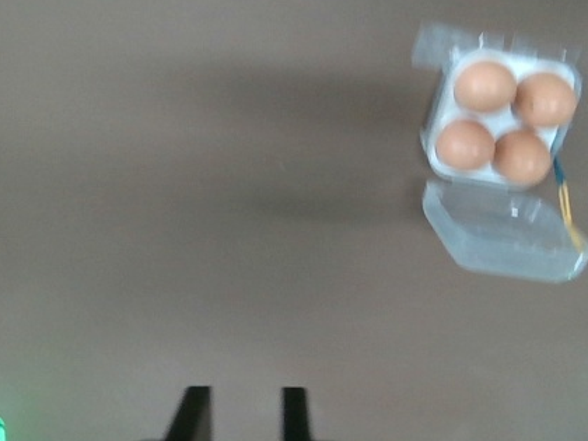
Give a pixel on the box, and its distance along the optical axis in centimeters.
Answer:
(437, 102), 43.9 centimeters

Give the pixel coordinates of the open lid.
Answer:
(510,240)

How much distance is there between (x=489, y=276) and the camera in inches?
21.10

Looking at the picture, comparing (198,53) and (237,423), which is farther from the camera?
(237,423)

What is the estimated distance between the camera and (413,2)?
1.358 feet

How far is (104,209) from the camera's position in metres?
0.475

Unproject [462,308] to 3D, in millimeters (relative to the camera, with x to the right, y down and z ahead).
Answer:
(169, 89, 550)

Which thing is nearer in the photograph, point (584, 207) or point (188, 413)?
point (188, 413)

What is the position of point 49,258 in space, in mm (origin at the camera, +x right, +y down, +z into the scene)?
(-225, 35, 493)

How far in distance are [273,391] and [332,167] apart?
0.262 metres

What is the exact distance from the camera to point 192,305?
52.8 cm

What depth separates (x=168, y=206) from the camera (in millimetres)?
478

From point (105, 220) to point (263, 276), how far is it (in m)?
0.154

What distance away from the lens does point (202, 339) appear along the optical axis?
547mm

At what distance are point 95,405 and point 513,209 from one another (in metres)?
0.469

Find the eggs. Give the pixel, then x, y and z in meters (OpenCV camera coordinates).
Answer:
(486, 87), at (0.138, -0.096, 0.392)

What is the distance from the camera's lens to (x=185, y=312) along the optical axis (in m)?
0.531

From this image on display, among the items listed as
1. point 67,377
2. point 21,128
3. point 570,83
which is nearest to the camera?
point 570,83

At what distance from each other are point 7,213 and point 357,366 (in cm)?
37.3

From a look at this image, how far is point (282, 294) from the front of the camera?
52.9 cm
